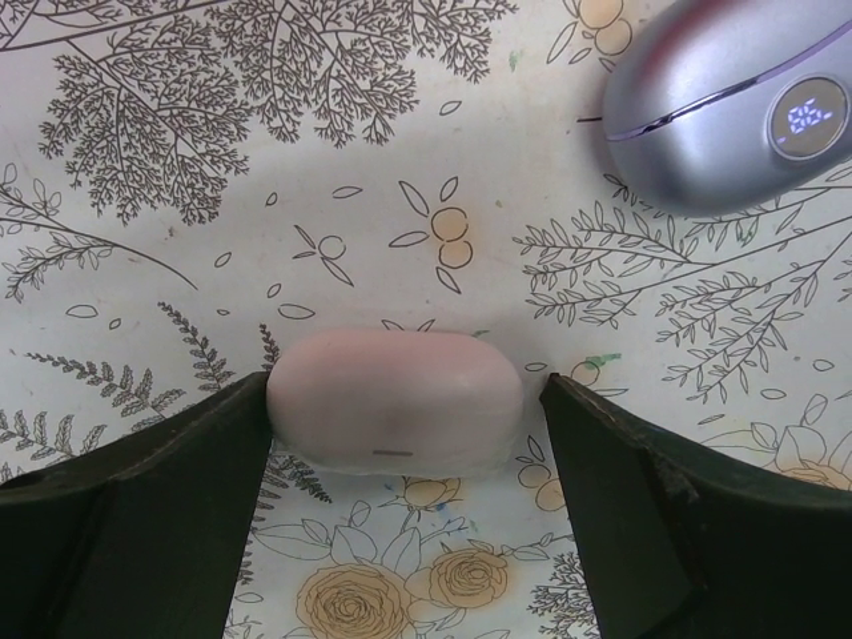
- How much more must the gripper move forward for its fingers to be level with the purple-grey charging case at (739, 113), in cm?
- approx. 1.6 cm
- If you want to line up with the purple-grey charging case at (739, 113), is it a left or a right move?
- right
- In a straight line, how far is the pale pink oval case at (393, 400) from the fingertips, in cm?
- approx. 2.2 cm
